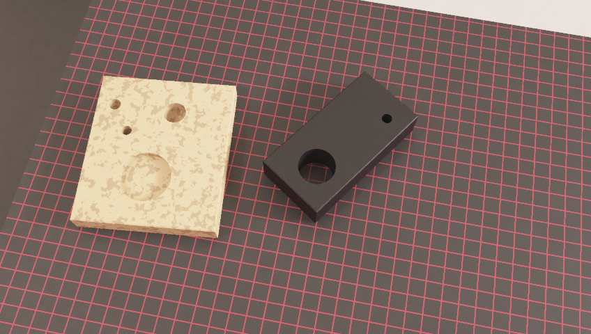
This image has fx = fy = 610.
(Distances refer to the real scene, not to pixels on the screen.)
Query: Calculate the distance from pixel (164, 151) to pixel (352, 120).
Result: 0.097 meters
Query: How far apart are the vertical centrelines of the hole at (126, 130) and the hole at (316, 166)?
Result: 0.101 meters
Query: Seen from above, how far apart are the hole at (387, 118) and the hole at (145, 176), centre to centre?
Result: 0.126 meters
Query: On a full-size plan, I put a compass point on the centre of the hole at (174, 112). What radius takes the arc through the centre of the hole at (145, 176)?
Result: 0.038 meters
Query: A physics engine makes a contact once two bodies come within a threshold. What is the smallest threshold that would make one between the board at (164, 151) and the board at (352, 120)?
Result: 0.020 meters
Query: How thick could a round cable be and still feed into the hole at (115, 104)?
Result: 0.006 meters
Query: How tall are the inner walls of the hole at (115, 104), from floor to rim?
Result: 0.005 meters
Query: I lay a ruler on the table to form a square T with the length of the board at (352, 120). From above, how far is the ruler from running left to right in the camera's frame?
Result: 44°
